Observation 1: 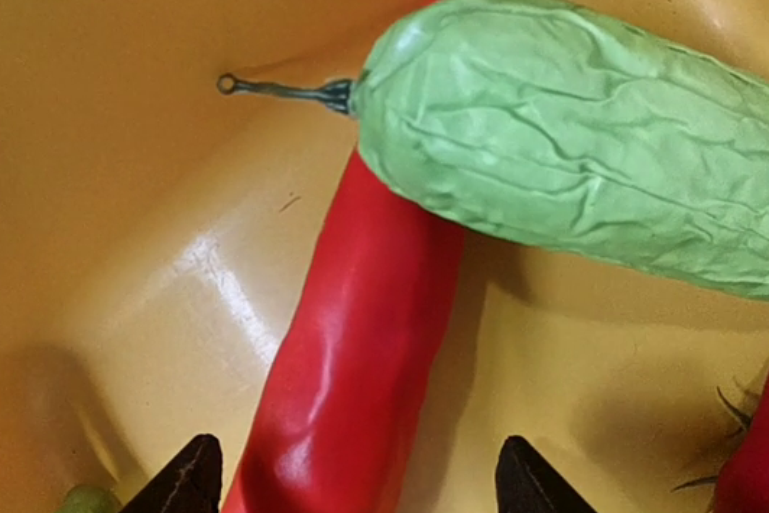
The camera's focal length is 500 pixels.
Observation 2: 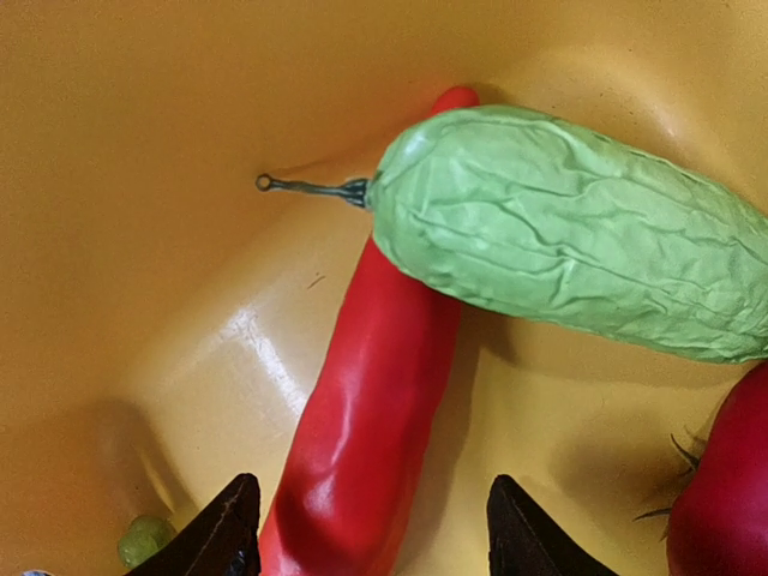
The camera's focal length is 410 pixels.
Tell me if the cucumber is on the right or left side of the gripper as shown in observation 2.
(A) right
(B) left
A
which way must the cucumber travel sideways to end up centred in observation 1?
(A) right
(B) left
B
